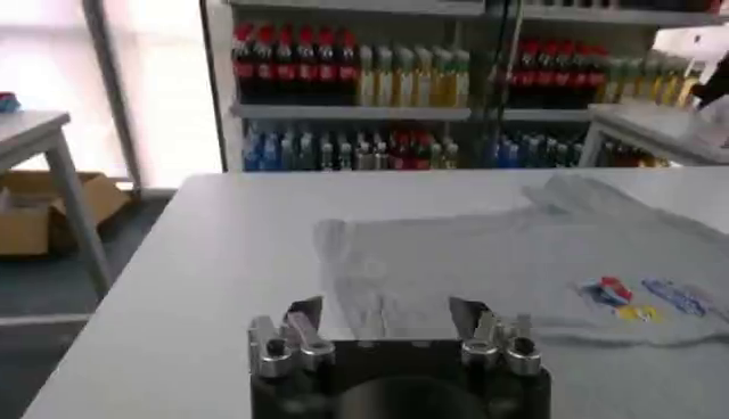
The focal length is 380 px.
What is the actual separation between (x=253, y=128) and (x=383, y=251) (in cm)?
127.7

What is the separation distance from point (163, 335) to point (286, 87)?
45.39 inches

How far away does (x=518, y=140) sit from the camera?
5.258 feet

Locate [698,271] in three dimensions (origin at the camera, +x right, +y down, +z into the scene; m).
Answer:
(0.406, 0.070, 0.454)

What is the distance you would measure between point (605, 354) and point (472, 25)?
1604 mm

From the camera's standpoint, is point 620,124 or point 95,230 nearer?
point 95,230

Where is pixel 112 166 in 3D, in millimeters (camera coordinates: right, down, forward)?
(-1360, -255, 2001)

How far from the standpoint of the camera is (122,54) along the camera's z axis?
175.8 centimetres

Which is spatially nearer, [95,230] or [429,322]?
[429,322]

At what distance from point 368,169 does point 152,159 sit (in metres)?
1.265

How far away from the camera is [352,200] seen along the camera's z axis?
0.585 meters

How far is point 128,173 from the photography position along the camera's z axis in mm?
1991

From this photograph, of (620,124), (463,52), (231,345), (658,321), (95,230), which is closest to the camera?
(231,345)

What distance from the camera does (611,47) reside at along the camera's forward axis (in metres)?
1.729

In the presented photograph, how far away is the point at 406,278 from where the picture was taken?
0.422m

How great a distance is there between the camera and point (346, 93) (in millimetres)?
1390

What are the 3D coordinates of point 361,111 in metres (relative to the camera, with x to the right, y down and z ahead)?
(-0.014, -0.375, 1.365)

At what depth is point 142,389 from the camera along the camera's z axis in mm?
289

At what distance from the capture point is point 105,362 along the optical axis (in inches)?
12.15

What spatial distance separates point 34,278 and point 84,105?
2.843 feet

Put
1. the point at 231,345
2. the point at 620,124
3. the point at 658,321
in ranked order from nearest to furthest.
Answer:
1. the point at 231,345
2. the point at 658,321
3. the point at 620,124

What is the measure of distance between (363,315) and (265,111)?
1.116 metres

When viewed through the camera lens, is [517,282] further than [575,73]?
No
